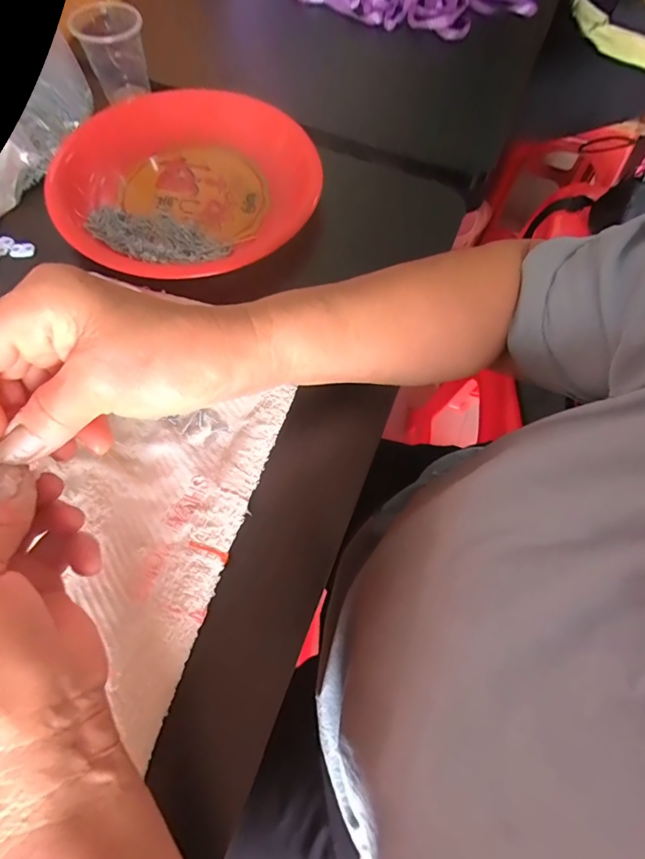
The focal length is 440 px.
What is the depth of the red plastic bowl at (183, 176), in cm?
38.8
